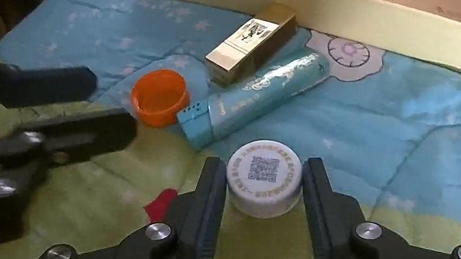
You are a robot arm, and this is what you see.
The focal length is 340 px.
To reach the teal patterned tube, which way would the tray near x=349, y=13 need to slide across the image, right or left?
=> left
With respect to the white QR-printed cap near x=266, y=179, where is the gold box near x=253, y=44 in depth from the camera: closer or farther?
=> farther
In comparison to the tray near x=349, y=13, how is the white QR-printed cap near x=266, y=179 placed relative to the camera: farther or closer?
=> closer
From the gold box near x=253, y=44, in which camera directions and by how much does the teal patterned tube near x=257, y=98 lie? Left/right, up/down, forward/back please. (Unit: centimeters)
=> 0.3 cm to the right, 2.8 cm down and 1.6 cm back
